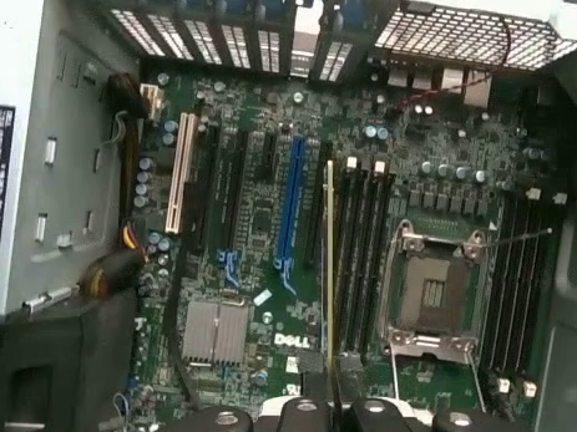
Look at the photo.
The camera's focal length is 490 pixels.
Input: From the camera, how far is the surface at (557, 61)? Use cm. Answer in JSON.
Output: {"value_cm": 30.4}
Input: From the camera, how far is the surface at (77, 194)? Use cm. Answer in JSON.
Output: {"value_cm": 28.5}
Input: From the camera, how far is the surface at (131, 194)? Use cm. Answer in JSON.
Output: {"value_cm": 36.0}
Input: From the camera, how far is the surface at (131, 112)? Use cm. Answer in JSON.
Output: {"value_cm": 31.3}
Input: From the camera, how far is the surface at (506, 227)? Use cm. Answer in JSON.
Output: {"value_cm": 36.8}
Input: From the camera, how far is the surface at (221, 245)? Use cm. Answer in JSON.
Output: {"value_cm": 36.6}
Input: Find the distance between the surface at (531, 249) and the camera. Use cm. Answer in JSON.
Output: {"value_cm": 36.9}
